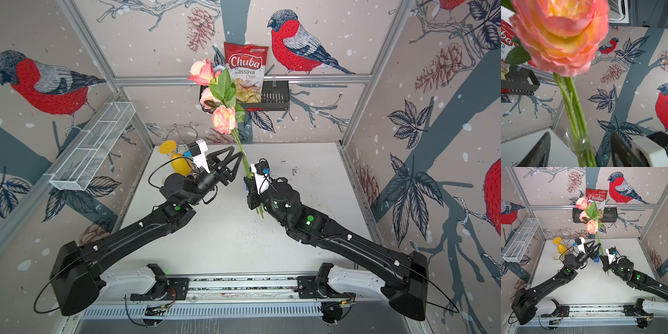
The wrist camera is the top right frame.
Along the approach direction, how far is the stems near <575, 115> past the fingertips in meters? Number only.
0.013
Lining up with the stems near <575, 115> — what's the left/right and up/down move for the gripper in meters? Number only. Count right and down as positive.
(-0.005, -0.011)
